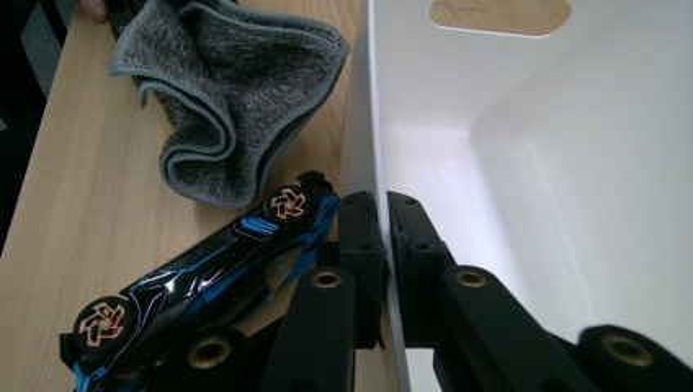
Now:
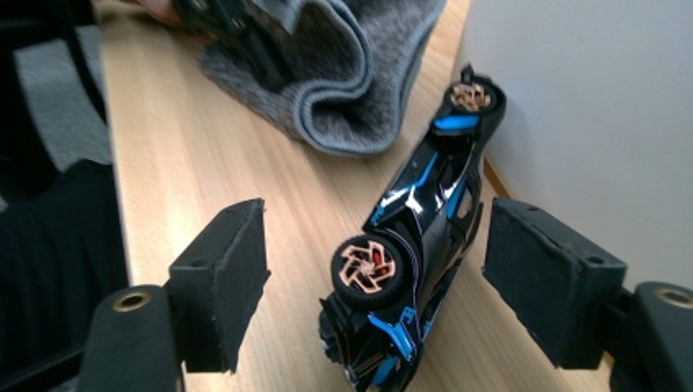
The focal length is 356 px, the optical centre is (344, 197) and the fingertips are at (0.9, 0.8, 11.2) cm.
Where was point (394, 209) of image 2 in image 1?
[153, 286]
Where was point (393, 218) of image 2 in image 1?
[147, 291]
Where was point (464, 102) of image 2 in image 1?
[283, 205]
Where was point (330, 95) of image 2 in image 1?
[191, 157]
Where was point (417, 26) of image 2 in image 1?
[294, 109]
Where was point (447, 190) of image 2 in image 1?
[204, 282]
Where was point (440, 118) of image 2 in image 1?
[247, 216]
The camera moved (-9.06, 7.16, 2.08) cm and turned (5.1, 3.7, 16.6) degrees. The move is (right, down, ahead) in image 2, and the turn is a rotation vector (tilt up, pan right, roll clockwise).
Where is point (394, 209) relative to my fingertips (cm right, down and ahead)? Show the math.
Match in image 1: (153, 286)
Lens distortion: small
With the camera's turn undone = (153, 286) rotated by (-5.1, -3.7, -16.6) degrees = (156, 383)
Shift in x = 156 - 394 = -238 px
Pixels from centre = 156 - 344 = -188 px
Depth = (focal length * move right - pixels from centre * move ahead) / shift = (356 * (-9.06) - (-188) * 2.08) / (-238) = (-3225.36 - (-391.04)) / (-238) = -2834.32 / (-238) = 11.9 cm
Right of the camera = (x - centre x) * depth / focal length = (394 - 344) * 11.9 / 356 = 1.7 cm
Down from the camera = (y - centre y) * depth / focal length = (209 - 197) * 11.9 / 356 = 0.4 cm
From the fingertips = (right, down, depth) - fingertips = (1.7, 0.4, 11.9) - (0.9, 0.8, 11.2) = (0.8, -0.4, 0.7) cm
Would the fingertips close on that exact spot? maybe
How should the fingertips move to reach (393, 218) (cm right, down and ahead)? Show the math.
Match in image 1: (147, 291)
Lens distortion: small
With the camera's turn undone = (147, 291) rotated by (-5.1, -3.7, -16.6) degrees = (151, 390)
Shift in x = 151 - 393 = -242 px
Pixels from centre = 151 - 344 = -193 px
Depth = (focal length * move right - pixels from centre * move ahead) / shift = (356 * (-9.06) - (-193) * 2.08) / (-242) = (-3225.36 - (-401.44)) / (-242) = -2823.92 / (-242) = 11.7 cm
Right of the camera = (x - centre x) * depth / focal length = (393 - 344) * 11.7 / 356 = 1.6 cm
Down from the camera = (y - centre y) * depth / focal length = (218 - 197) * 11.7 / 356 = 0.7 cm
From the fingertips = (right, down, depth) - fingertips = (1.6, 0.7, 11.7) - (0.9, 0.8, 11.2) = (0.7, -0.1, 0.5) cm
Would the fingertips close on that exact spot? yes
